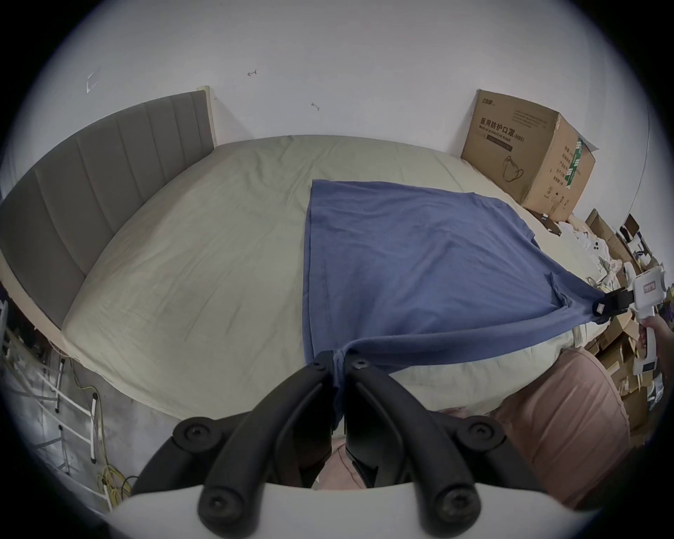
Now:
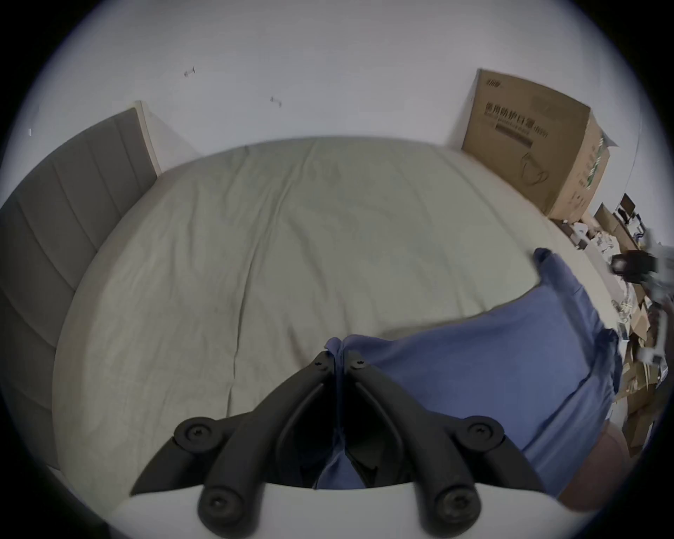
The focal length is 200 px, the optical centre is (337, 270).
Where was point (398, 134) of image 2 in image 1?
[406, 140]
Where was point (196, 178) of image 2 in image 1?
[254, 149]
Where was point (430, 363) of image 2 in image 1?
[385, 221]
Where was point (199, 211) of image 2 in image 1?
[262, 164]
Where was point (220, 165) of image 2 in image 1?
[271, 144]
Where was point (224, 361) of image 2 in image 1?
[280, 209]
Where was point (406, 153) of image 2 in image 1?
[407, 152]
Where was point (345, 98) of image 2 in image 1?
[367, 109]
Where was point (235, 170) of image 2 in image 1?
[284, 148]
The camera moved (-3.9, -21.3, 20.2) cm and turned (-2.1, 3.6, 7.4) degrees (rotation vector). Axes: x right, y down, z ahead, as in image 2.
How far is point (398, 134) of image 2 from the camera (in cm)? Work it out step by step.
Same point in image 1: (406, 140)
Lens distortion: too large to triangulate
Depth ~ 74.6 cm
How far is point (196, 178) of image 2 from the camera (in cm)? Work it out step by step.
Same point in image 1: (254, 149)
Lens distortion: too large to triangulate
Depth ~ 46.6 cm
